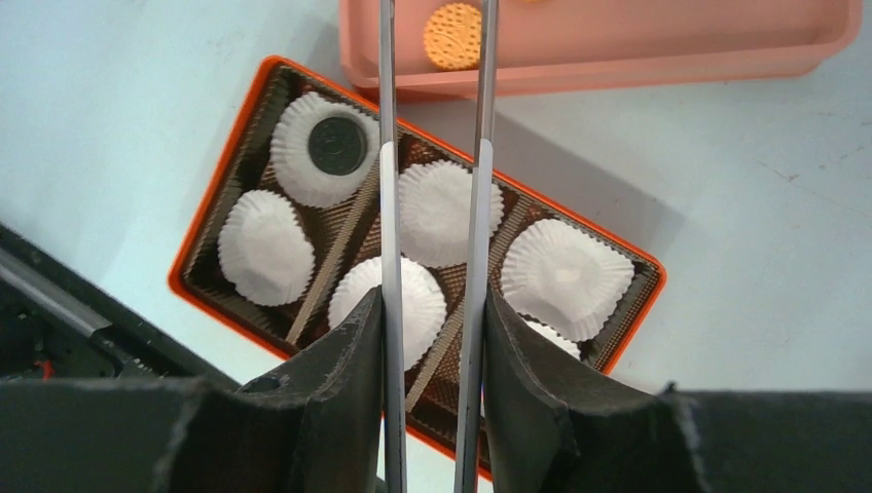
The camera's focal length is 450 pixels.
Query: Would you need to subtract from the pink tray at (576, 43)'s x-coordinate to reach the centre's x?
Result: yes
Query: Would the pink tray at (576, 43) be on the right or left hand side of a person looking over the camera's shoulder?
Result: right
